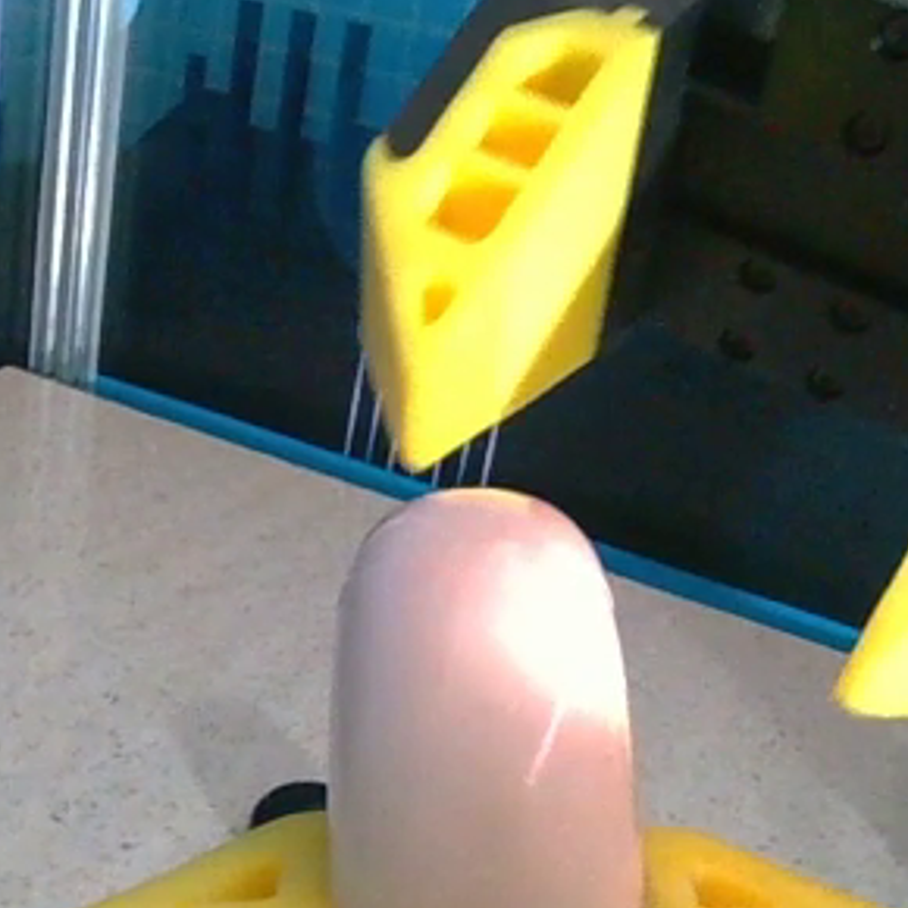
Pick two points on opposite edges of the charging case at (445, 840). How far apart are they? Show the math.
Real span ≈ 1.9 cm
Edge pixels: (329, 848), (639, 829)
Apparent span = sqrt((639 - 329)^2 + (848 - 829)^2) = 311 px
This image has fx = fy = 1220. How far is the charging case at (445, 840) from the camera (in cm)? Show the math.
Distance = focal length * real span / apparent span = 1220 * 1.9 / 311 = 7.5 cm
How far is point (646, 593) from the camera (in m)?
0.772
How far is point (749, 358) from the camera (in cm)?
21.0
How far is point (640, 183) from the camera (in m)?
0.182
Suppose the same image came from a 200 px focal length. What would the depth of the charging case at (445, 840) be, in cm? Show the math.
Distance = focal length * real span / apparent span = 200 * 1.9 / 311 = 1.2 cm
